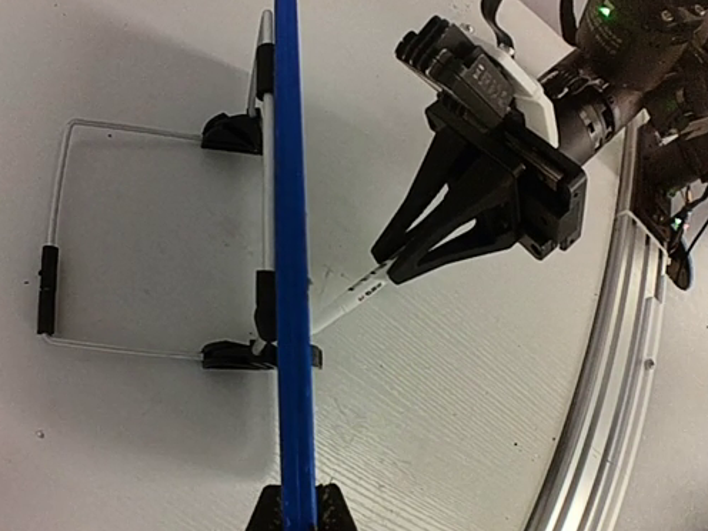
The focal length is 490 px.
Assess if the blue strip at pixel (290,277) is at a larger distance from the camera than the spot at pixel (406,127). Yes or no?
No.
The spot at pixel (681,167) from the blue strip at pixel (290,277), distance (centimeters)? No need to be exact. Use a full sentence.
Going straight from the spot at pixel (681,167) to the blue strip at pixel (290,277) covers 63 centimeters.
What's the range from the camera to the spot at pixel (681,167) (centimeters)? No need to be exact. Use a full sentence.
Along the camera's viewing axis, the spot at pixel (681,167) is 52 centimeters out.
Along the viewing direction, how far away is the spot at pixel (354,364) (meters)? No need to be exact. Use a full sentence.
The distance between the lens and the spot at pixel (354,364) is 0.33 meters.
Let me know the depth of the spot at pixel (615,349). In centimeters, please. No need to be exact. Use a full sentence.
The camera is separated from the spot at pixel (615,349) by 44 centimeters.
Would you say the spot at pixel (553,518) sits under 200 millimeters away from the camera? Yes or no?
No.
